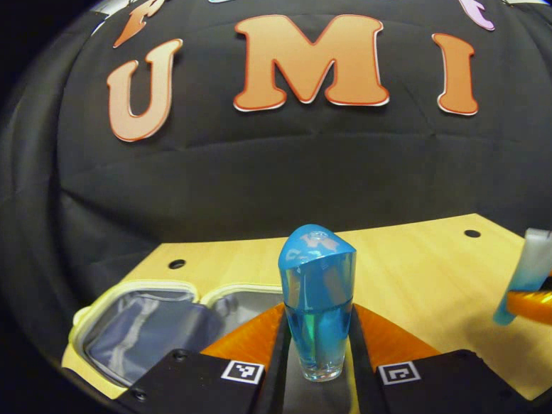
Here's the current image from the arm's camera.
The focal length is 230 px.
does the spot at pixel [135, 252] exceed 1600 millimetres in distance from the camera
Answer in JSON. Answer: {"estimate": false}
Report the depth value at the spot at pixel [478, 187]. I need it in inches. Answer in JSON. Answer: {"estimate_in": 20.3}
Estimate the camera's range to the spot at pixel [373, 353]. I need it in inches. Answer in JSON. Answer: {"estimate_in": 2.9}
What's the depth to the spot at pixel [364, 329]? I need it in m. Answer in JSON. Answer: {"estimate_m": 0.096}
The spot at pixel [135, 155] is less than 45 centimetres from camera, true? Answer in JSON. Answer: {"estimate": false}
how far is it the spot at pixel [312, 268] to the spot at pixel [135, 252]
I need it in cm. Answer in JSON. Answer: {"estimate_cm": 80.9}
